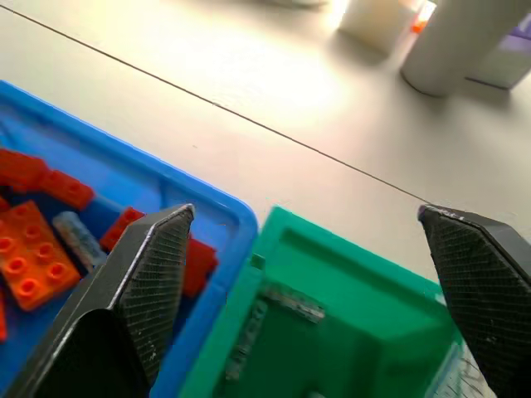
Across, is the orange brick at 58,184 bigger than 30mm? no
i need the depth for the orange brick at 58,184 That's 206mm.
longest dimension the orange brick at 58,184 Approximately 33mm.
